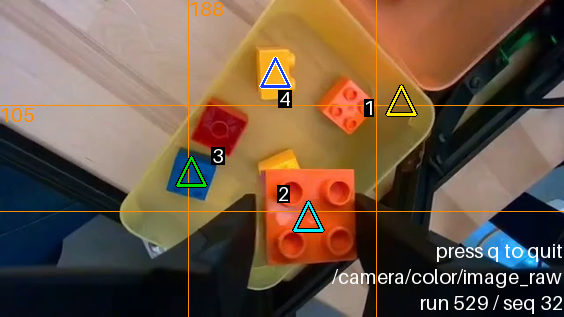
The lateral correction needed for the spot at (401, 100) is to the right.
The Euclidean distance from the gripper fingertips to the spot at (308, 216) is 1.2 cm.
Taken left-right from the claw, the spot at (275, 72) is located 1.4 cm left.
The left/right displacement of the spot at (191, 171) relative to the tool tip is 8.0 cm left.
